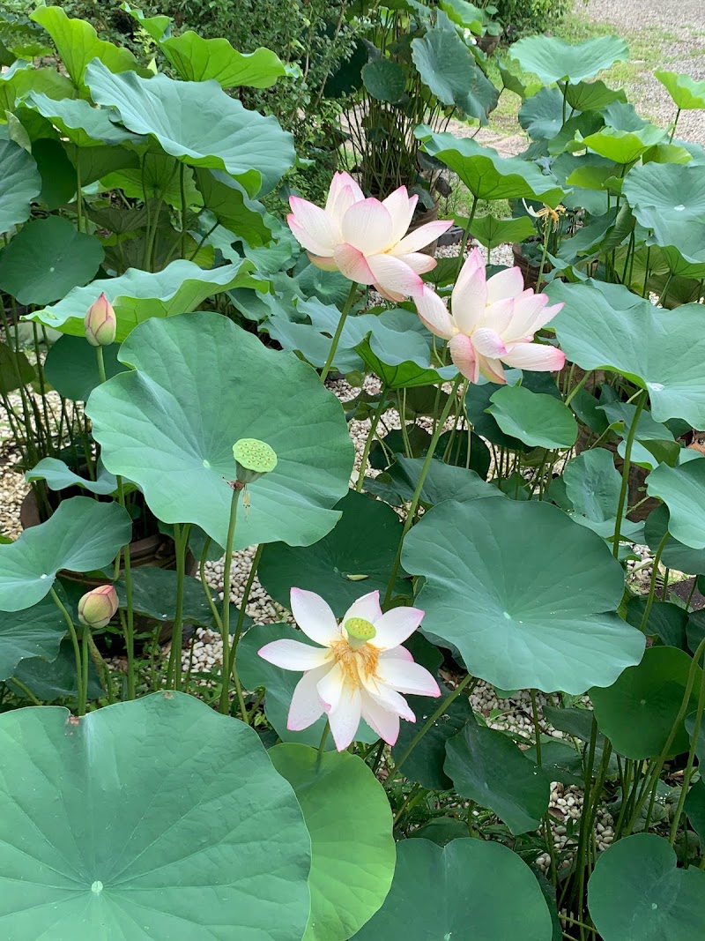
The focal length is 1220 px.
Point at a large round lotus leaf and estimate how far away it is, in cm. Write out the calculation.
Position in the image: (214, 414)
Edges: (121, 357), (338, 499)
Apparent size = √((338 − 121)² + (499 − 357)²) = 259 px
True size ≈ 39.6 cm
Distance from the camera = focal length × true size / apparent size = 1220 × 39.6 / 259 = 186.5 cm
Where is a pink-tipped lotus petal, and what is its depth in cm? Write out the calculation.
Position in the image: (293, 655)
Edges: (258, 651), (324, 659)
Apparent size = √((324 − 258)² + (659 − 651)²) = 66 px
True size ≈ 8.2 cm
Distance from the camera = focal length × true size / apparent size = 1220 × 8.2 / 66 = 151.6 cm
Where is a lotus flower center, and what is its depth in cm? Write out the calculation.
Position in the image: (356, 651)
Edges: (356, 685), (357, 617)
Apparent size = √((357 − 356)² + (685 − 617)²) = 68 px
True size ≈ 8.4 cm
Distance from the camera = focal length × true size / apparent size = 1220 × 8.4 / 68 = 150.7 cm
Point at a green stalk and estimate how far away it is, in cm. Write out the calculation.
Position in the image: (420, 487)
Edges: (384, 603), (460, 376)
Apparent size = √((460 − 384)² + (603 − 376)²) = 239 px
True size ≈ 37.3 cm
Distance from the camera = focal length × true size / apparent size = 1220 × 37.3 / 239 = 190.4 cm
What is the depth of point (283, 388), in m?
1.918
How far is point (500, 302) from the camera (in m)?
1.717
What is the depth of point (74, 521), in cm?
193.7
